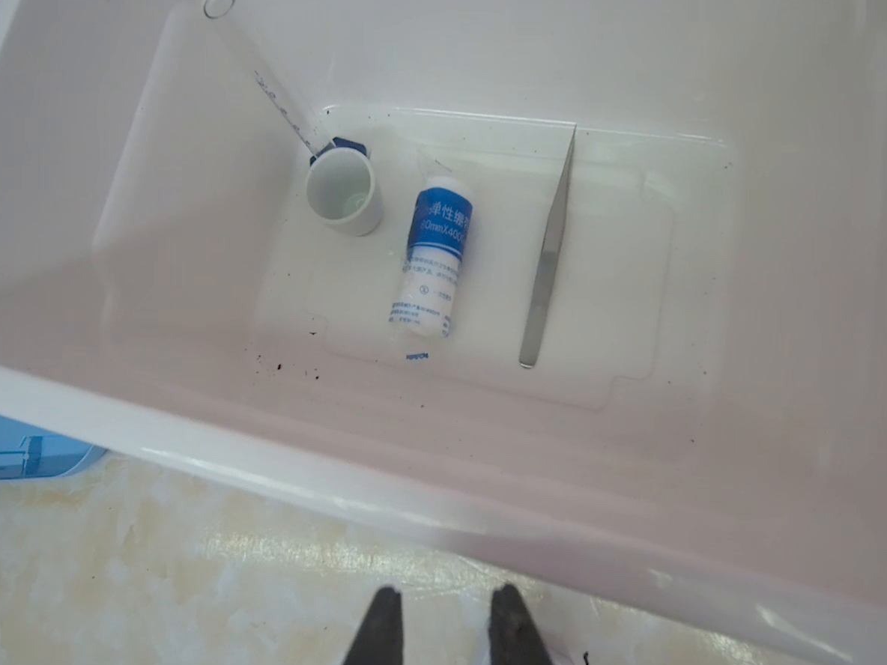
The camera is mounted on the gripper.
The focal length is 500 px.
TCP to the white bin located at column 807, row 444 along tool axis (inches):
3.0
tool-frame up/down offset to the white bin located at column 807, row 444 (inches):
1.0 down
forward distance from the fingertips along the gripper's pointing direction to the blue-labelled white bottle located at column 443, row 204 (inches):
8.7
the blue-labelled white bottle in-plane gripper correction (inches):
0.2 to the right, 0.7 up
